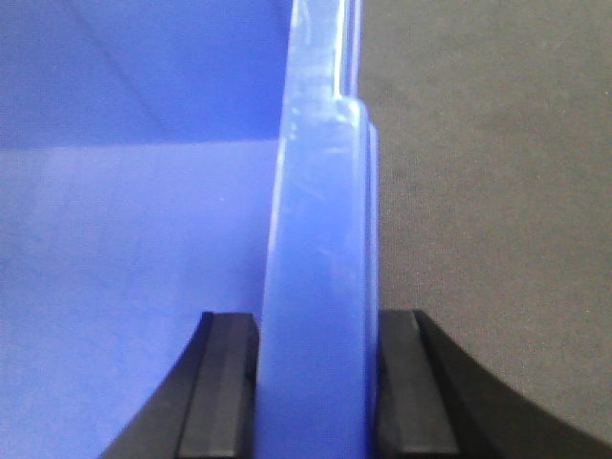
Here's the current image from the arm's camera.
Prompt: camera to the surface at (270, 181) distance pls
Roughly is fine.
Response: That's 317 mm.

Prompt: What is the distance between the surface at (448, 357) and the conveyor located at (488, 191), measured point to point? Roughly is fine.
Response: The distance is about 428 mm.

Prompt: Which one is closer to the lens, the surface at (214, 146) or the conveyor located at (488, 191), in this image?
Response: The surface at (214, 146), by the look of it.

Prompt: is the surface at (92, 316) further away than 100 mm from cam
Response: Yes

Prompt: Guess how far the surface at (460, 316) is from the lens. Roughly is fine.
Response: 415 mm from the camera.

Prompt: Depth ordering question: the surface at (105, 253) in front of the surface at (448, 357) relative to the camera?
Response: No

